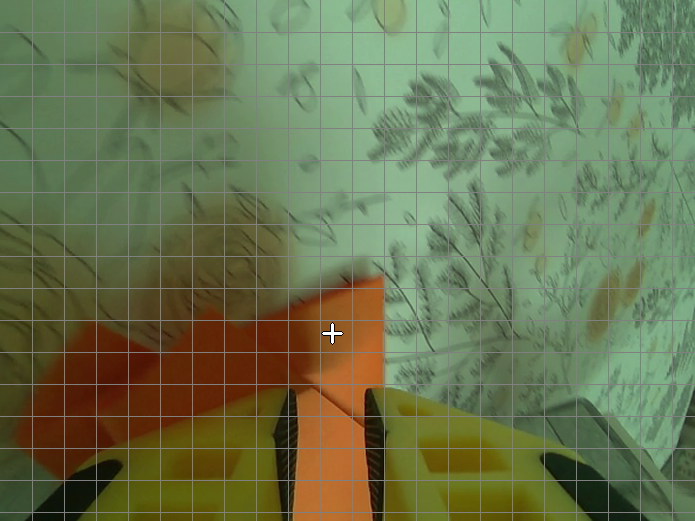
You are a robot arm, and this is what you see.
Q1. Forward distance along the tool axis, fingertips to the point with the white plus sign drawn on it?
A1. 0.5in

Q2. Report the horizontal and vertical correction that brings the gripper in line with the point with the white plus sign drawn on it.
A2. right: 0.0in; up: 0.3in

